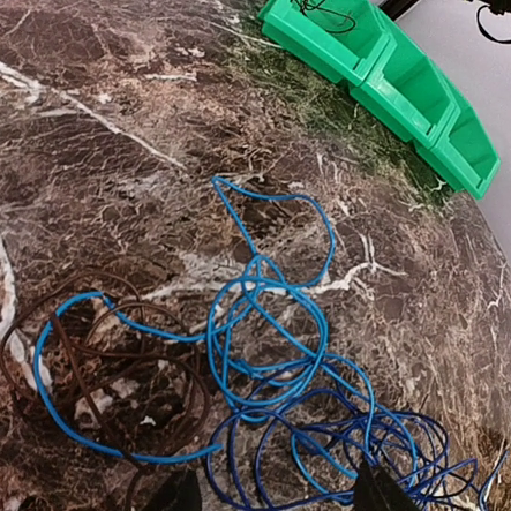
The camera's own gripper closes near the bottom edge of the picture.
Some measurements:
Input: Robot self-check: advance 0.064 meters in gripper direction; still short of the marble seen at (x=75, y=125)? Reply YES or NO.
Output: YES
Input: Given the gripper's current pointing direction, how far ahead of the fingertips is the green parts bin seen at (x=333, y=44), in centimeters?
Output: I'd say 34.4 centimeters.
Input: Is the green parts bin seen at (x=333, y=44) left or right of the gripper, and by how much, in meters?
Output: It comes to 0.059 meters to the right.
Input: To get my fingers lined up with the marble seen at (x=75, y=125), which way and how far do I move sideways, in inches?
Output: About 3.9 inches to the left.
